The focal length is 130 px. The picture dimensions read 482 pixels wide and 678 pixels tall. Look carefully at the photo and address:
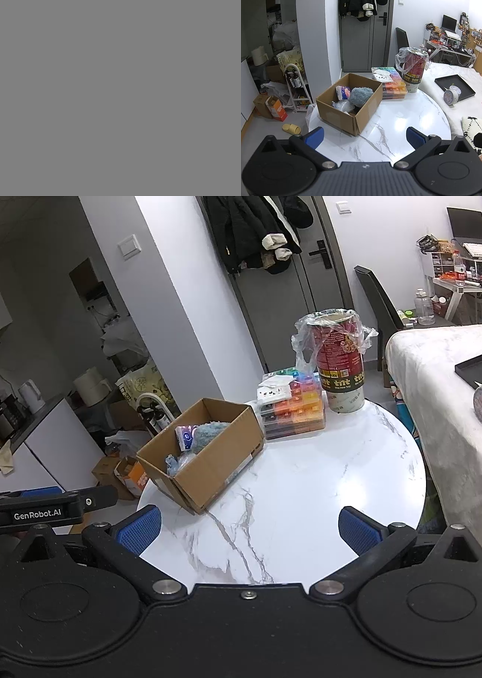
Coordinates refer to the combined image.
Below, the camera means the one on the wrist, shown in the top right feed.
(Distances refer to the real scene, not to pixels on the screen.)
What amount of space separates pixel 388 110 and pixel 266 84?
1.409 metres

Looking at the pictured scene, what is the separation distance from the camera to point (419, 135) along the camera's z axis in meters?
0.106

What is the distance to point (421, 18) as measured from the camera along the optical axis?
154.8cm

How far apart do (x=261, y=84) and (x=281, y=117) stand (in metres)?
0.568

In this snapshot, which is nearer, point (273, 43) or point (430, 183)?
point (430, 183)

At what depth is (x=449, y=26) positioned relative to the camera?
60.31 inches

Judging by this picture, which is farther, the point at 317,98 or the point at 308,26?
the point at 308,26

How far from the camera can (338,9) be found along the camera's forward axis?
141.9cm

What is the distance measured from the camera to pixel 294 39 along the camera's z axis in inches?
40.92

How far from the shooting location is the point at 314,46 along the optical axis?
3.132 feet

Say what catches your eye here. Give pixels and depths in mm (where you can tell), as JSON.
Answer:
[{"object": "round white marble table", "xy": [397, 120], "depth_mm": 454}, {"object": "open cardboard box", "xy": [340, 117], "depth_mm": 362}, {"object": "round tin", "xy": [450, 96], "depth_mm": 860}, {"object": "plastic bag liner", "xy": [402, 58], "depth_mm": 521}, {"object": "clear plastic bag", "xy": [342, 105]}, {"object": "black tray", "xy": [464, 88], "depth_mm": 1036}]

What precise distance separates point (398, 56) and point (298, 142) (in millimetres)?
550

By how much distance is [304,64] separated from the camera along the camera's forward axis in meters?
1.047

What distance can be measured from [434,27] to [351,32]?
1.337 metres

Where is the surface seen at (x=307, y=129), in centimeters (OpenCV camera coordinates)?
(-57.5, 32.5, 121.9)

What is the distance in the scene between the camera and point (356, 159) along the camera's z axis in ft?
1.101

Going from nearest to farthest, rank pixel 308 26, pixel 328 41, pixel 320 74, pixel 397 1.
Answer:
1. pixel 308 26
2. pixel 328 41
3. pixel 320 74
4. pixel 397 1

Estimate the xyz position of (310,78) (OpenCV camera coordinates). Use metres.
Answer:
(-0.499, -0.186, 1.152)
